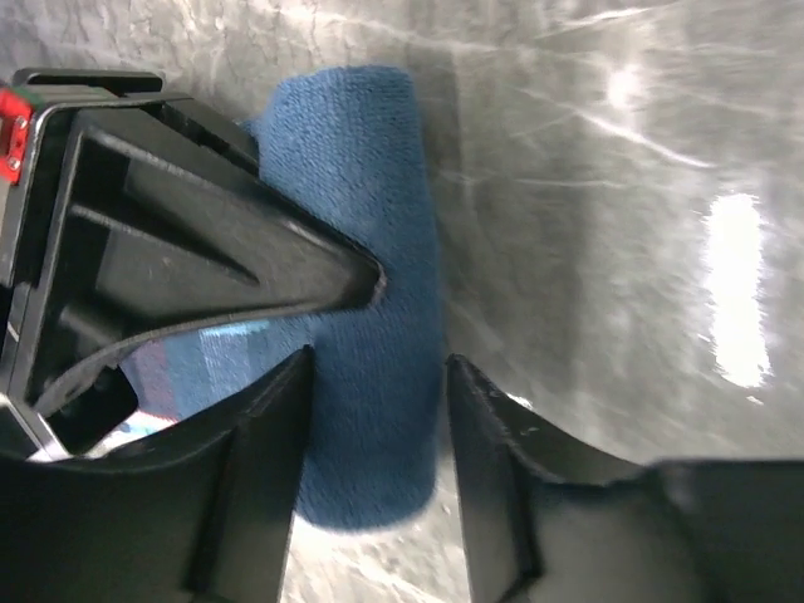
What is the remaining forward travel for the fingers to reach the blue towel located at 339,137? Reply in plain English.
Only counting the approach direction, the blue towel located at 339,137 is forward of the fingertip plane by 2.8 cm.
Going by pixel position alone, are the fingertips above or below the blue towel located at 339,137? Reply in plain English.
In the image, the fingertips are below the blue towel located at 339,137.
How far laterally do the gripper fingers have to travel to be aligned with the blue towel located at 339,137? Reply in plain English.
Lining my fingers up with the blue towel located at 339,137 takes a sideways move of 1.0 cm to the left.
